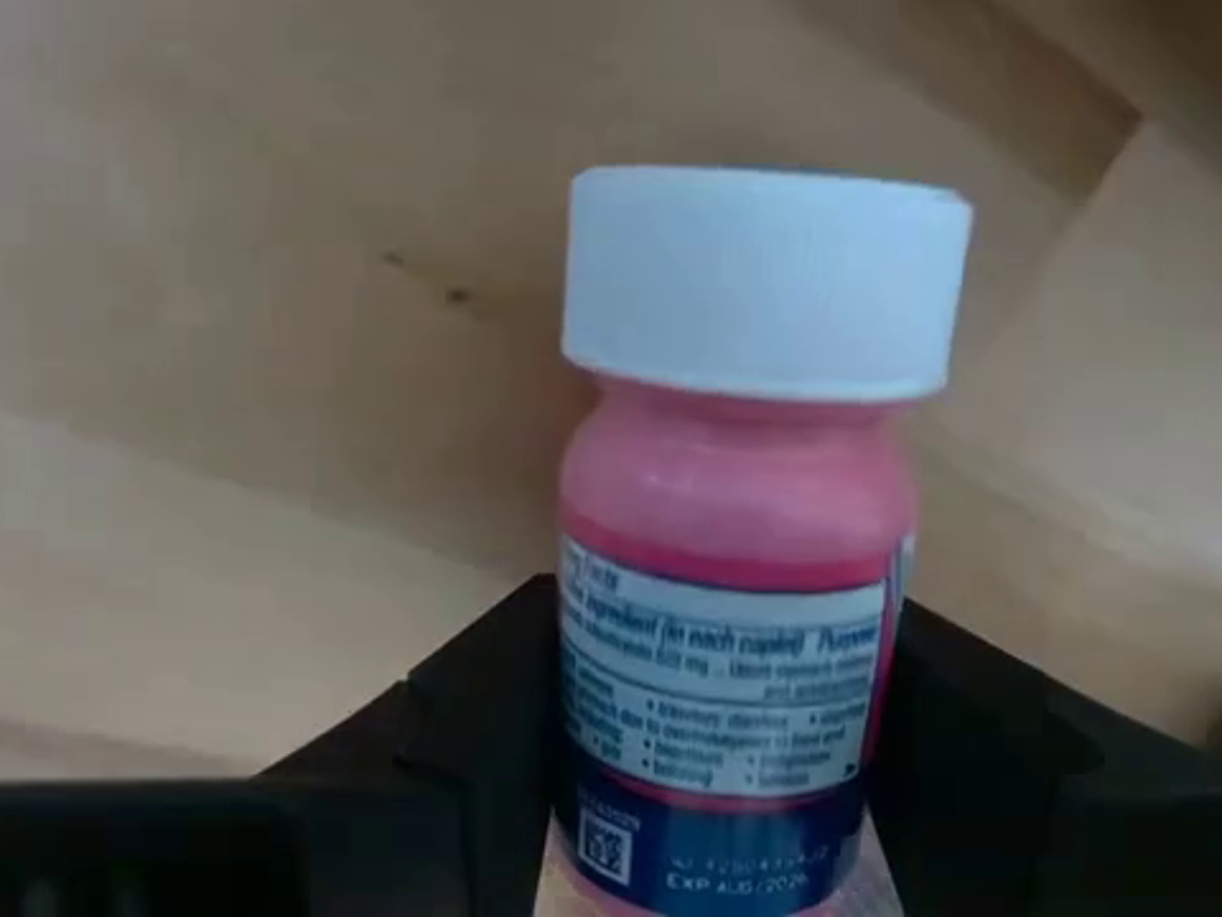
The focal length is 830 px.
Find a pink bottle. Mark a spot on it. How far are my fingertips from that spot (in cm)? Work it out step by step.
Where the fingertips would meet: pixel (709, 603), depth ≈ 10.9 cm
Pink bottle: pixel (765, 281), depth ≈ 6.4 cm
Ahead = object depth − fingertip depth = 6.4 − 10.9 = -4.5 cm
Right of the fingertips ≈ 0.0 cm
Down from the fingertips ≈ -3.3 cm
Straight-line distance = √(ahead² + right² + down²) = √((-4.5)² + 0.0² + (-3.3)²) = 5.6 cm
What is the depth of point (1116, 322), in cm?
11.5
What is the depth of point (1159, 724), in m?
0.16
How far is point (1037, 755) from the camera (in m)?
0.06
